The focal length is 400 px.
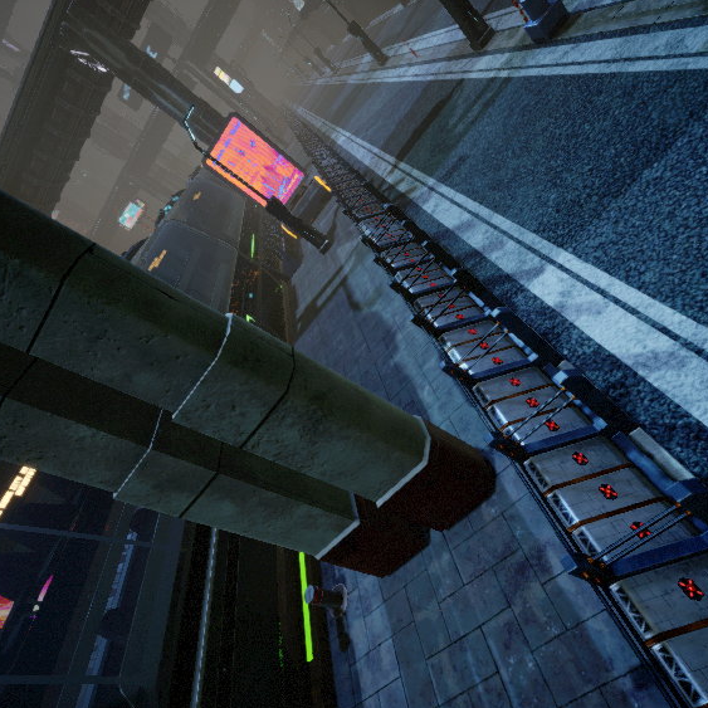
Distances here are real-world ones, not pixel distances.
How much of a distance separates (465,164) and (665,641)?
927 centimetres

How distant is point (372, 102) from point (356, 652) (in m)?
21.8

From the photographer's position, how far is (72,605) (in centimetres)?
506

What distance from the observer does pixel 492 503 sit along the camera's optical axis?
482 centimetres

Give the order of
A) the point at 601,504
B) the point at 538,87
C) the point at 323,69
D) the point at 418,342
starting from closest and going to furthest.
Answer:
1. the point at 601,504
2. the point at 418,342
3. the point at 538,87
4. the point at 323,69

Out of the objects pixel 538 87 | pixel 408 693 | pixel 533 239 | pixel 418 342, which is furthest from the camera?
pixel 538 87

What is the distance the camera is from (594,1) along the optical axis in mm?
8489

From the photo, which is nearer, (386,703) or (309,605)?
(386,703)

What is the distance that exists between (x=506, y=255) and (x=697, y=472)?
4.25 m

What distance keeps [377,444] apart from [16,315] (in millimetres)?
3070

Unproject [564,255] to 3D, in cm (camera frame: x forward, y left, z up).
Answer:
(581, -300, 140)

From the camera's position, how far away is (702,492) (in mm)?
2434

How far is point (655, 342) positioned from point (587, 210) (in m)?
2.53

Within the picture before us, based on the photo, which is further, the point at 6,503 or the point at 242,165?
the point at 242,165

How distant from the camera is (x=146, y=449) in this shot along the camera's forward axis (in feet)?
11.7

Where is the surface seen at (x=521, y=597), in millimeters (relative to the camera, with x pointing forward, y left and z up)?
(4075, -1700, -2488)

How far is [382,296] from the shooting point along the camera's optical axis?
9.48 meters

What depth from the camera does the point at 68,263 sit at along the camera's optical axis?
2.72 m

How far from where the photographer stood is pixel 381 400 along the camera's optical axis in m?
4.34

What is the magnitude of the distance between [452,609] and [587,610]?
1.51 meters

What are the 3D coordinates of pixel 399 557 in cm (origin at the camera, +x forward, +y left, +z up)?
(518, -58, -264)

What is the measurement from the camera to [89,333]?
9.51 feet

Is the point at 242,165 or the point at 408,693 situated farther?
the point at 242,165
